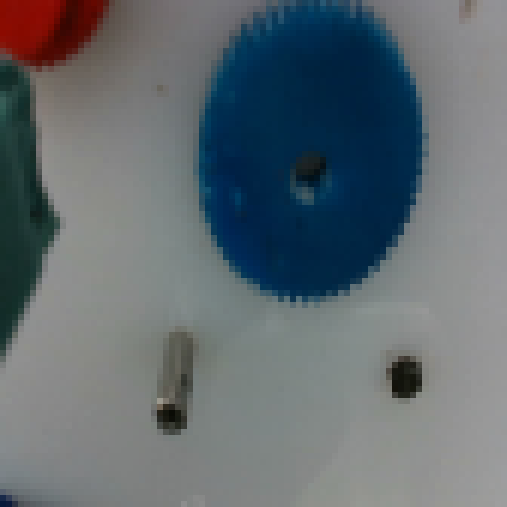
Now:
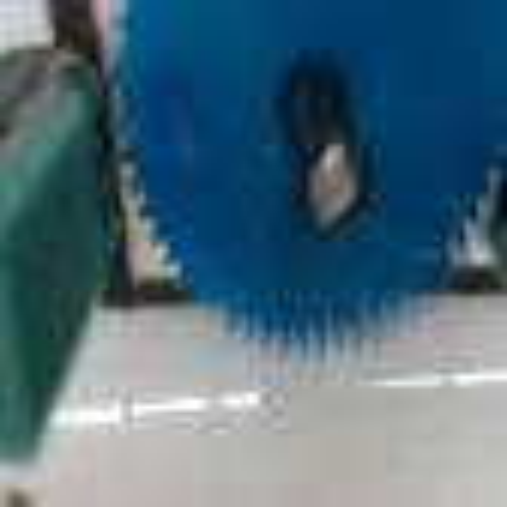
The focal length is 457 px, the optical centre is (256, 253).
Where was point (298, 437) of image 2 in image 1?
out of view
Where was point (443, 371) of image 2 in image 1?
out of view
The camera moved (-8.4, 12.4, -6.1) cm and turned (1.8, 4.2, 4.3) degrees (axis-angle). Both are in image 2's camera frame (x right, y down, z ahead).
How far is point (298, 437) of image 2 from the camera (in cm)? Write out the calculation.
Same point in image 1: out of view, so can't triangulate
Estimated depth ≈ 39.2 cm
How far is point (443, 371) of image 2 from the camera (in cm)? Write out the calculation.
Same point in image 1: out of view, so can't triangulate
Estimated depth ≈ 36.5 cm
